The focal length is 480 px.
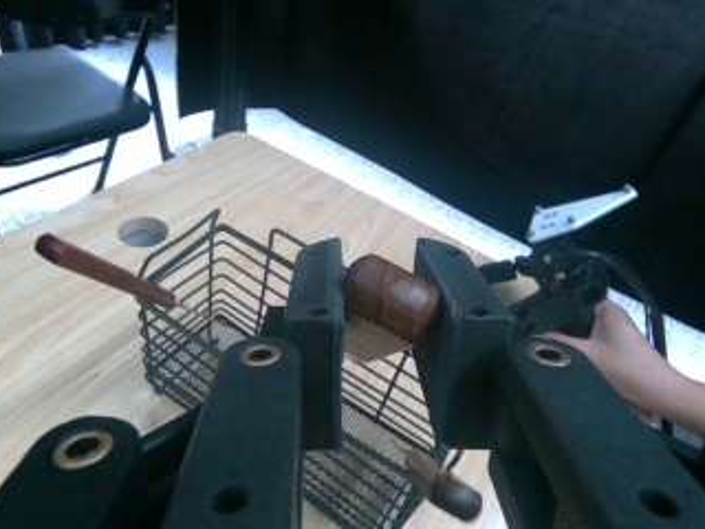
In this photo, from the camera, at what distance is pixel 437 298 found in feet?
0.299

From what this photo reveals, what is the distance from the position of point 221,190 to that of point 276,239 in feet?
0.347

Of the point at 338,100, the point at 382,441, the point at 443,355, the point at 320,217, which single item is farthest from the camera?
the point at 338,100

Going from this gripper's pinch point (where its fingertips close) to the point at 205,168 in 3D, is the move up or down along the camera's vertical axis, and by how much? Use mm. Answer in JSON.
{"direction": "up", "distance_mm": 128}

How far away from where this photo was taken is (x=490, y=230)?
1510mm

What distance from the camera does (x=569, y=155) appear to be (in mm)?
1236

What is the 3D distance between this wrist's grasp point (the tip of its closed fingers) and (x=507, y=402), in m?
0.047

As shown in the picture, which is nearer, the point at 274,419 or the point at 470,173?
the point at 274,419

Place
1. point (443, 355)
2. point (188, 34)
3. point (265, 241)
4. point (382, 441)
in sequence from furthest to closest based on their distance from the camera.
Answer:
point (188, 34)
point (265, 241)
point (382, 441)
point (443, 355)

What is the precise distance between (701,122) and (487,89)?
1.565ft

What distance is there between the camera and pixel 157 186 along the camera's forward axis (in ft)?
1.811

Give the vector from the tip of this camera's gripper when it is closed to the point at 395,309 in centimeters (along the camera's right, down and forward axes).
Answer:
(0.3, 0.1, -2.3)

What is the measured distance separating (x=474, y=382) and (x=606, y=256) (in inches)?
16.09

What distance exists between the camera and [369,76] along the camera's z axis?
4.715ft

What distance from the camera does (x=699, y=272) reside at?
1.223m

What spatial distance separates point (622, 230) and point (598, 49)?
0.451 metres

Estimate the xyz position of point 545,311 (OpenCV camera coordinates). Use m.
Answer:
(0.171, 0.042, 0.432)

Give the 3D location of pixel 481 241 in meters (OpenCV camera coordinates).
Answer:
(0.392, -0.070, 1.480)

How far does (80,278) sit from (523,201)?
1.204 m

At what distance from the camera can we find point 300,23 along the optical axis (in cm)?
146.9

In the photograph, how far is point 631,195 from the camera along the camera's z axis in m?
0.413

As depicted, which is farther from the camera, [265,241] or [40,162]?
[40,162]

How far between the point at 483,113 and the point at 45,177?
1.175 metres

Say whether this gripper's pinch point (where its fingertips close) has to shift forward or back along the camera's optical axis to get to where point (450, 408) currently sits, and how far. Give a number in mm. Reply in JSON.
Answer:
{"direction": "back", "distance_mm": 32}

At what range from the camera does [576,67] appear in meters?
1.138

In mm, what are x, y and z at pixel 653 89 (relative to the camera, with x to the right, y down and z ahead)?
(663, -387, 1077)
